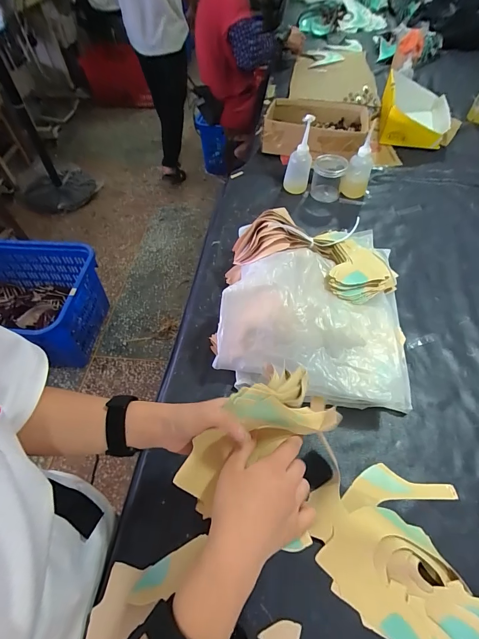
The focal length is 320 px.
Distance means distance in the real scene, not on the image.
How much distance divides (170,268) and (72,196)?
1.031 m

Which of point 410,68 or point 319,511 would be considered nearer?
point 319,511

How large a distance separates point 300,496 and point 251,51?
160.0 centimetres

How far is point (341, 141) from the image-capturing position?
2.911 ft

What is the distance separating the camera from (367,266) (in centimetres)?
60.8

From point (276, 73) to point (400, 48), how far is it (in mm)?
634

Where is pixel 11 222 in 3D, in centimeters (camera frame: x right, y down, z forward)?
(-120.6, -51.3, 169.0)

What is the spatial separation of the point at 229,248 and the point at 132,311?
101.0 cm

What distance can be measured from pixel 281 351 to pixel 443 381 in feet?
0.997

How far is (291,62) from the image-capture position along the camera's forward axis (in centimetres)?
148.0

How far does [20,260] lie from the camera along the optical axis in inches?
57.83

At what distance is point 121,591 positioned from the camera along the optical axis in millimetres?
387

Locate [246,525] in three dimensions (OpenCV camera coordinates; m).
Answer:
(0.006, 0.175, 0.272)

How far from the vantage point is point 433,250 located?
744mm

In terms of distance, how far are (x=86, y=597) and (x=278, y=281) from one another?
0.478m

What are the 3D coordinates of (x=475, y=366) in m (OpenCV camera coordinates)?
(0.423, 0.085, 0.571)

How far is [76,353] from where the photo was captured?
4.441ft

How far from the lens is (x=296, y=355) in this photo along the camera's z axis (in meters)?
0.496

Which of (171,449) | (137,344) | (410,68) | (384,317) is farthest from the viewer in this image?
(137,344)

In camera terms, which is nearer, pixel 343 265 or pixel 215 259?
pixel 343 265

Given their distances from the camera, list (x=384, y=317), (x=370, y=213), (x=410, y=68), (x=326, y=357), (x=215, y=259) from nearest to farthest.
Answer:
(x=326, y=357)
(x=384, y=317)
(x=215, y=259)
(x=370, y=213)
(x=410, y=68)

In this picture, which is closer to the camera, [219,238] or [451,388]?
[451,388]

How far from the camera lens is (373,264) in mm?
622
